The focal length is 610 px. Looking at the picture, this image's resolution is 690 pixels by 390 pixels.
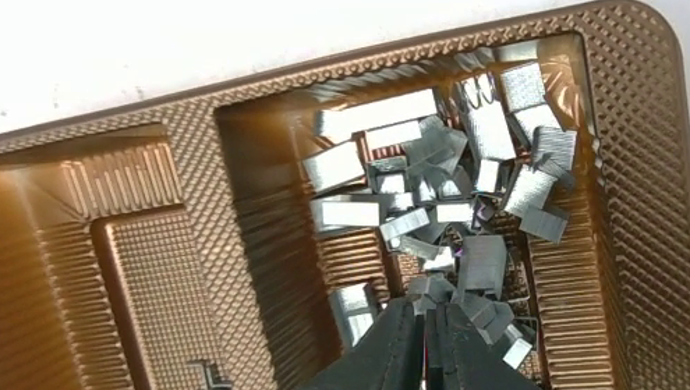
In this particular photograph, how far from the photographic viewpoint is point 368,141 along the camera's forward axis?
19.3 cm

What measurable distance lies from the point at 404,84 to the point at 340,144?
0.098 ft

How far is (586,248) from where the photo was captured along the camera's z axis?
0.18 m

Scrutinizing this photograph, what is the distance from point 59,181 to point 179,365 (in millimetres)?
81

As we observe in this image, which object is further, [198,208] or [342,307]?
[342,307]

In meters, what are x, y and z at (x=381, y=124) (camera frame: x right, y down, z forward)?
(0.012, -0.022, 0.189)

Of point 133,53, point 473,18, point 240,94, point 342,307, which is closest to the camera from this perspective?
point 240,94

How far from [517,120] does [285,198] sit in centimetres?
7.6

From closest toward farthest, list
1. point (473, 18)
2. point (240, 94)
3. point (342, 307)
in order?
point (240, 94)
point (473, 18)
point (342, 307)

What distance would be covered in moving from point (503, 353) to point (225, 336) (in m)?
0.09

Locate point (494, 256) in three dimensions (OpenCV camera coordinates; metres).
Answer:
(0.048, 0.020, 0.191)

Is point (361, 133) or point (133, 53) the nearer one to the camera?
point (361, 133)

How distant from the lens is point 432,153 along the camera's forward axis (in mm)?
187

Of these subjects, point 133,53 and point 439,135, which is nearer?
point 439,135

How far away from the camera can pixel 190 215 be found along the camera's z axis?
17.5 cm

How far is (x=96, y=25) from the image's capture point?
0.758 feet

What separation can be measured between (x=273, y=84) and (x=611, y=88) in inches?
3.30

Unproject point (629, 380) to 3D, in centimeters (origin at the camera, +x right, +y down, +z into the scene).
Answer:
(7.4, 4.9, 14.6)

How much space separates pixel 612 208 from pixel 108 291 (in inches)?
7.43

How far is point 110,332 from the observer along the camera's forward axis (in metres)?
0.24

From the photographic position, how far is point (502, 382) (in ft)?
0.28

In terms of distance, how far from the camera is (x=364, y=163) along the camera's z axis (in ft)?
0.65

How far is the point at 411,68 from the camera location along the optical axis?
161mm
